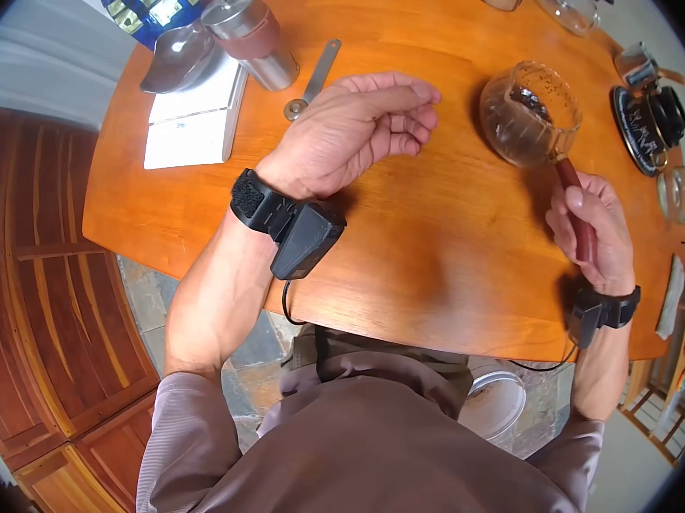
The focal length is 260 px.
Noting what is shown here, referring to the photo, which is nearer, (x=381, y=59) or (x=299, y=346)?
(x=381, y=59)

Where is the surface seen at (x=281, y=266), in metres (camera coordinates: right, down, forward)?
(-0.047, 0.008, 0.199)

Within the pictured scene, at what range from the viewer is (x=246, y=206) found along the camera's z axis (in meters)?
0.183

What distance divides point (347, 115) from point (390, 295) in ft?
0.522

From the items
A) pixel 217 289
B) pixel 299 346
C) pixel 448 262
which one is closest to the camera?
pixel 217 289

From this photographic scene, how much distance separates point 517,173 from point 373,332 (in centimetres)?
21.5

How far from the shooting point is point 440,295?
0.234 metres

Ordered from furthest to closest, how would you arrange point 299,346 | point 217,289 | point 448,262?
point 299,346
point 448,262
point 217,289

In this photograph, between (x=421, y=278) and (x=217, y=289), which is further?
(x=421, y=278)

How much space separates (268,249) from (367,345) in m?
0.262

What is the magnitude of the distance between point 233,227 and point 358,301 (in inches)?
5.13

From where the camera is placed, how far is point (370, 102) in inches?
6.04

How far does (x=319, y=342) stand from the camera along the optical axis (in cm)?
45.3

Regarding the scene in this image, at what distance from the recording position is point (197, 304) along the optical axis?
20.1cm

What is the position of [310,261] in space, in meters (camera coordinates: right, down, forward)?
(-0.024, 0.004, 0.199)

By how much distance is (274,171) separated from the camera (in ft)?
0.585

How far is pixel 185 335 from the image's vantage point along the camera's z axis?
0.670 feet

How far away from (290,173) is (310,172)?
14 millimetres

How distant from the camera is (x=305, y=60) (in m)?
0.228

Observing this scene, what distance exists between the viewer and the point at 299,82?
234 millimetres

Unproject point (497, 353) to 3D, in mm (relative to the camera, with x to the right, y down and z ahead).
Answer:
(163, 102, 229)

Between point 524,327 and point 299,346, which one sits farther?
point 299,346

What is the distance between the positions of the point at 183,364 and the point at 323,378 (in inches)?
9.45
